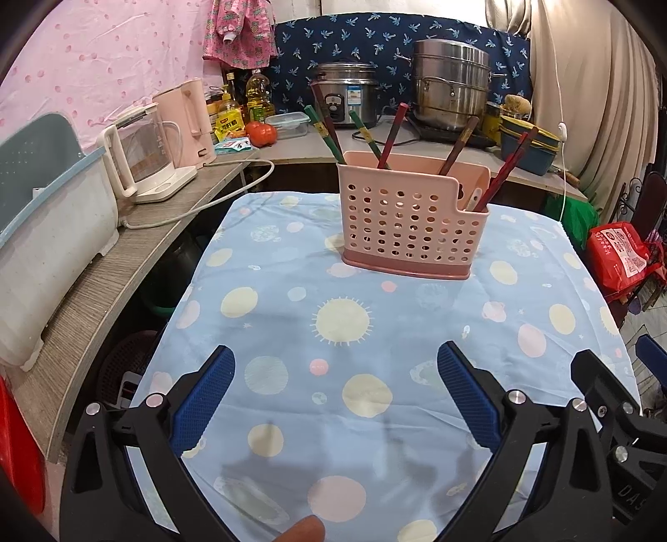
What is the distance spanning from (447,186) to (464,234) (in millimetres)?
71

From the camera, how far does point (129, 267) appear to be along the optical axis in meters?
0.295

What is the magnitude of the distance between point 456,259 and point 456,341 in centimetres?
10.9

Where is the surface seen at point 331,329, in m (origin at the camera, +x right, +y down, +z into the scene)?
(-0.003, 0.066, 0.285)

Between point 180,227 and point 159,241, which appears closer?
point 159,241

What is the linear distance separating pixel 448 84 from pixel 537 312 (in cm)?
69.6

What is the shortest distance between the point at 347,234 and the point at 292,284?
99mm

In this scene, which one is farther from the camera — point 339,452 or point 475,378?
point 339,452

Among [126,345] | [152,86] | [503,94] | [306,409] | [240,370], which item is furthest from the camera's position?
[503,94]

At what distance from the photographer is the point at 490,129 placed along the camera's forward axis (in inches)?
29.60

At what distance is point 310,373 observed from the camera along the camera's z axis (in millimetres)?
245

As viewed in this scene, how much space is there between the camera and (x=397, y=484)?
0.514 ft

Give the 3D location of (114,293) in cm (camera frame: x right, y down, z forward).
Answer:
(-30.2, 3.2, 25.6)

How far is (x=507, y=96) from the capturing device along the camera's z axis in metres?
0.642

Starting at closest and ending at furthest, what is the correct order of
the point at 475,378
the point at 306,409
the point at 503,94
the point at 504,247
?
the point at 475,378, the point at 306,409, the point at 504,247, the point at 503,94

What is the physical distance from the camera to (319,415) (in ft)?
0.697

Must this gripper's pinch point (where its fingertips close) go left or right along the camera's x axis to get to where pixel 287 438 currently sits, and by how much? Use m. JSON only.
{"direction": "left", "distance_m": 0.042}

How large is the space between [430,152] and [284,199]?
1.447 feet

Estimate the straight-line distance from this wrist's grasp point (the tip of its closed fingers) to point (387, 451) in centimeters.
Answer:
14.3

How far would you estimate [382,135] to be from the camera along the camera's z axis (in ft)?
2.513

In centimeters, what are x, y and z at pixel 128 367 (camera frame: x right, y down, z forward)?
(-51.6, 24.5, 45.5)

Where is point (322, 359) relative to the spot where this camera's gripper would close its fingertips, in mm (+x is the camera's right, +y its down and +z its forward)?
(-12, 58, 127)

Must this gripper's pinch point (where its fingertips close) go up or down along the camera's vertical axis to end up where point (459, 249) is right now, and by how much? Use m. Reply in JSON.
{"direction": "up", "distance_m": 0.061}

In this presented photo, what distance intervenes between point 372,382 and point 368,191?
0.676 ft

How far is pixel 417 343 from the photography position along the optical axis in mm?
261

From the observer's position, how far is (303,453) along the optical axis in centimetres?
18.5

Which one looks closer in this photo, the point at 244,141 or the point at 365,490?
the point at 365,490
